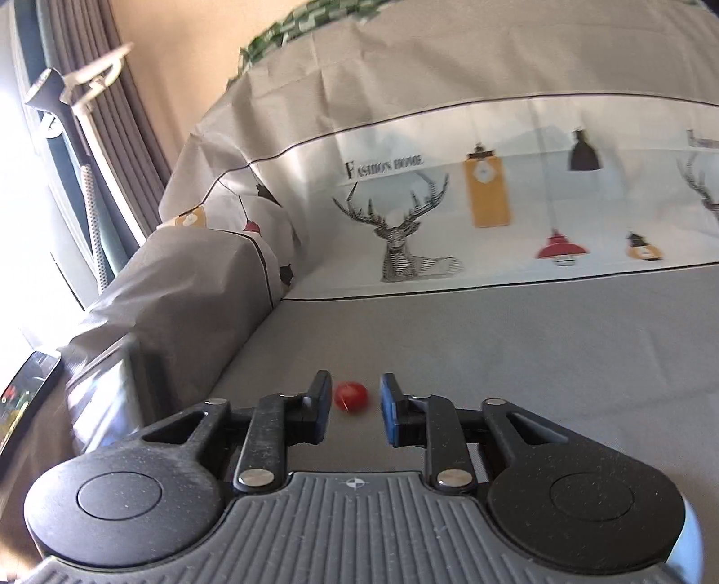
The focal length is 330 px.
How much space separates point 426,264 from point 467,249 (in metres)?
0.068

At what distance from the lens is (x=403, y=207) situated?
20.94 inches

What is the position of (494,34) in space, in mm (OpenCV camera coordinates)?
(211, -411, 362)

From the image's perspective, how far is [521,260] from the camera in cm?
44.2

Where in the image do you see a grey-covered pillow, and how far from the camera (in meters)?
(180, 292), 0.359 meters

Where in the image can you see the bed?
(517, 342)

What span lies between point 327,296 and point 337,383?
182 millimetres

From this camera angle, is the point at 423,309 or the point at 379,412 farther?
the point at 423,309

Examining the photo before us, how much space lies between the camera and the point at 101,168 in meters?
0.573

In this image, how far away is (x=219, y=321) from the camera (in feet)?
1.307

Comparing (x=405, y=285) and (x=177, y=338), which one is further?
(x=405, y=285)

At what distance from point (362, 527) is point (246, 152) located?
0.626m

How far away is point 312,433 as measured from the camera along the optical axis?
0.320ft

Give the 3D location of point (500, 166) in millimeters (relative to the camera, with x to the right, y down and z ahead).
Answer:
(218, -206, 450)

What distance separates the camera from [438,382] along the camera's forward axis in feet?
1.080

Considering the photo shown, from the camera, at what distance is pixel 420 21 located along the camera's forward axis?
390 mm

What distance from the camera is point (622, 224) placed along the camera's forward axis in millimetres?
397

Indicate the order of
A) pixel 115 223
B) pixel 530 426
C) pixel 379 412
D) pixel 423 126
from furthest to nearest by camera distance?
pixel 115 223 > pixel 423 126 > pixel 379 412 > pixel 530 426

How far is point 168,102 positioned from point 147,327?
782 millimetres

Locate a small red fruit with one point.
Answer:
(351, 396)
